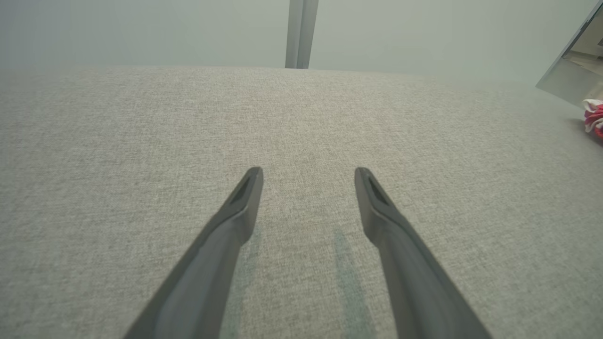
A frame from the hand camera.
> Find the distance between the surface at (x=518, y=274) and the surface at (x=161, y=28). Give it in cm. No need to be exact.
67 centimetres
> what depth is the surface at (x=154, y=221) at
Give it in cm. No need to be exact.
12 centimetres
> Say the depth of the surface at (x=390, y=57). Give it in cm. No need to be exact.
68 centimetres
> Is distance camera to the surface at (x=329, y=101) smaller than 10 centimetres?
No
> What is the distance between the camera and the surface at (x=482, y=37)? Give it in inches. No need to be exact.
27 inches
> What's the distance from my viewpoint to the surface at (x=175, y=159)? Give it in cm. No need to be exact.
15 centimetres
